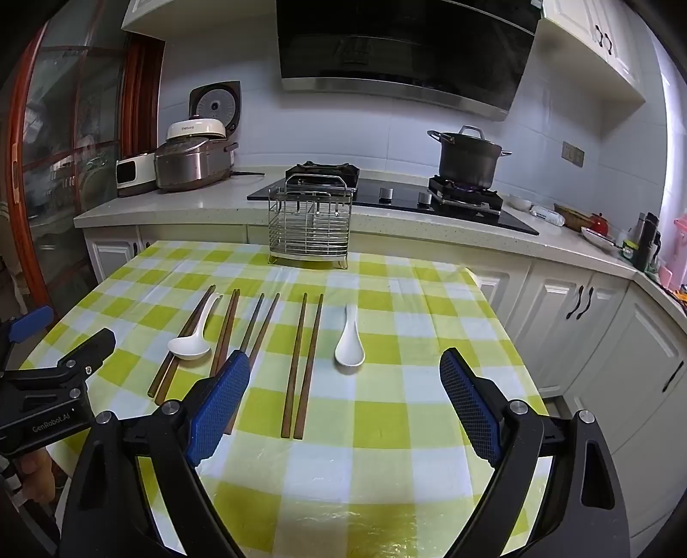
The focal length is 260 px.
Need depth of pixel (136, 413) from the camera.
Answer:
Roughly 20.0 cm
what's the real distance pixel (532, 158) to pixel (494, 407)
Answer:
Roughly 137.1 cm
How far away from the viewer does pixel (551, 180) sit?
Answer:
Roughly 96.7 cm
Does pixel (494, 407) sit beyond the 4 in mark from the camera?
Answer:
No
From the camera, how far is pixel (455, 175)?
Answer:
Roughly 71.5 cm
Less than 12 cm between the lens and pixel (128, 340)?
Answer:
No
